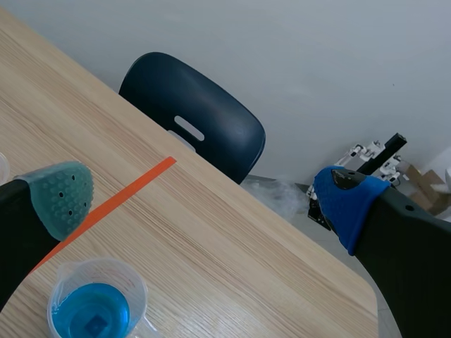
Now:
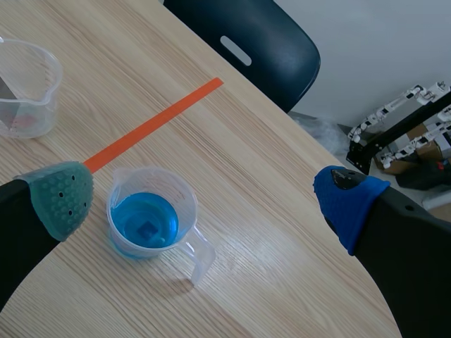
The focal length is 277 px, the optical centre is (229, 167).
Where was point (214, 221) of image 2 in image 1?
[170, 304]
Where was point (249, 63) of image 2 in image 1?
[202, 139]
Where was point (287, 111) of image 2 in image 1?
[240, 182]
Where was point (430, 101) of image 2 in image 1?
[371, 158]
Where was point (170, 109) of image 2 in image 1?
[124, 191]
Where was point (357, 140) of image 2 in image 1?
[315, 197]
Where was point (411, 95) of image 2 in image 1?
[354, 153]
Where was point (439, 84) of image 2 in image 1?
[375, 142]
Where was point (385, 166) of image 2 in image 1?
hidden
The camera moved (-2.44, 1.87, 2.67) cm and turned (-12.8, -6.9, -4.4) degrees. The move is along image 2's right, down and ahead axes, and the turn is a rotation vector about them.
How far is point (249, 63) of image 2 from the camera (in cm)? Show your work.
In image 1: (202, 139)
Lens distortion: small
Without the rotation = (202, 139) rotated by (12.8, 6.9, 4.4) degrees = (240, 73)
Parallax in y = 73 − 63 = 10 px
Pixels from centre = 73 − 167 = -94 px
Depth = (focal length × move down − pixels from centre × move ahead) ÷ parallax = (277 × 1.87 − (-94) × 2.67) ÷ 10 = (517.99 − (-250.98)) ÷ 10 = 768.97 ÷ 10 = 76.9 cm
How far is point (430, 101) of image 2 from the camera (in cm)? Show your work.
In image 1: (371, 158)
Lens distortion: small
Without the rotation = (371, 158) rotated by (12.8, 6.9, 4.4) degrees = (424, 105)
Parallax in x = 424 − 430 = -6 px, too small to triangulate
Depth ≈ 147.3 cm
